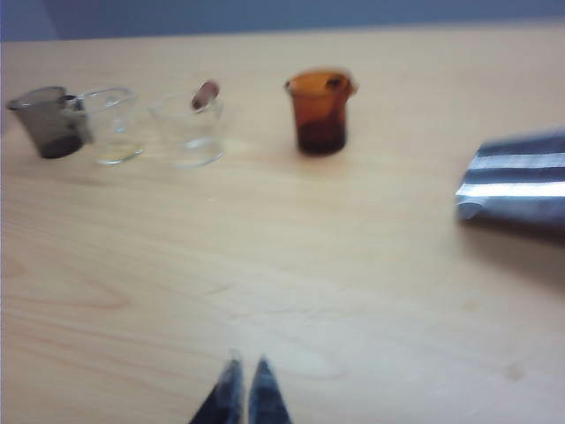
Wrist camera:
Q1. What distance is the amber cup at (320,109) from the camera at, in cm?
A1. approximately 35.3 cm

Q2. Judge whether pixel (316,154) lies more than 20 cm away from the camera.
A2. yes

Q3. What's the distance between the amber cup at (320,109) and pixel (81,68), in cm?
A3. approximately 55.0 cm

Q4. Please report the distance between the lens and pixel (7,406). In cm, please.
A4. approximately 21.6 cm

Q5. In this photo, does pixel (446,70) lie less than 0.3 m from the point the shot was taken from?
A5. no

